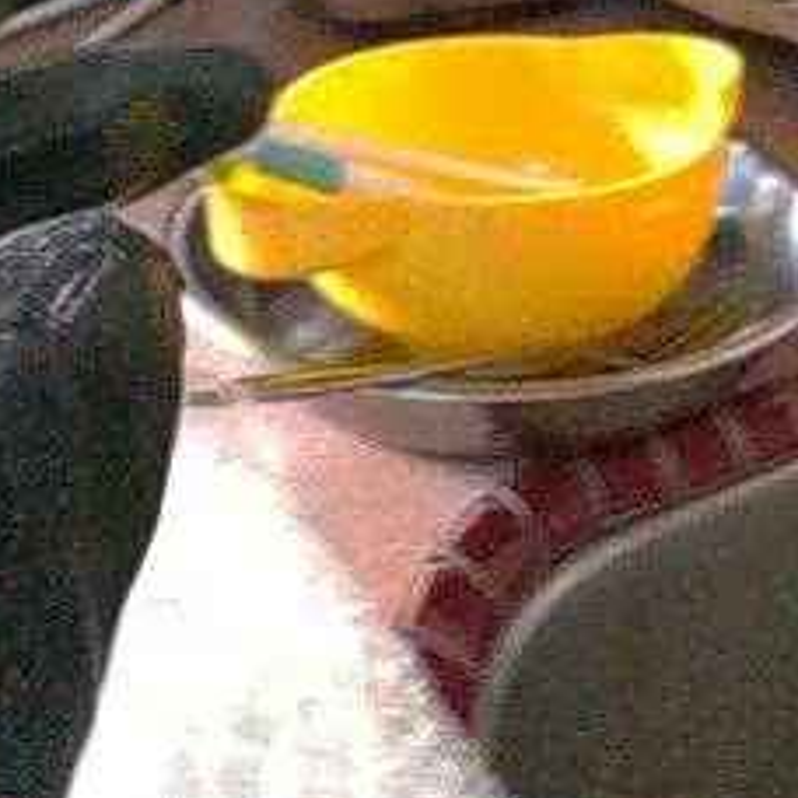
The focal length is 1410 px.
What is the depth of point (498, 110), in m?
0.375
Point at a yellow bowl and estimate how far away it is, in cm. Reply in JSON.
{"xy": [463, 271], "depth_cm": 29.5}
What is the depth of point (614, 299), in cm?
30.7
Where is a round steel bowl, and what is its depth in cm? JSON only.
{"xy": [768, 260], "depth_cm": 33.5}
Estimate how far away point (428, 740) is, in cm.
19.0
